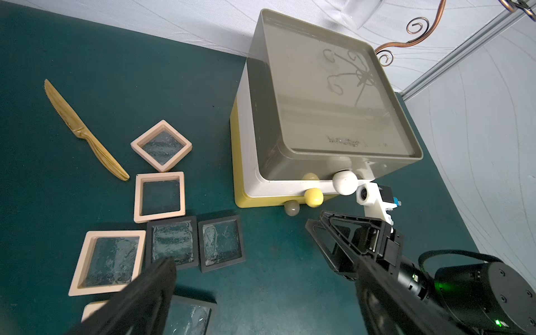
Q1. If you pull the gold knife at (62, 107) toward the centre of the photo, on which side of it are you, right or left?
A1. Right

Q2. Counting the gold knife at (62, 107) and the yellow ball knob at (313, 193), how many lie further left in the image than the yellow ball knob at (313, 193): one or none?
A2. One

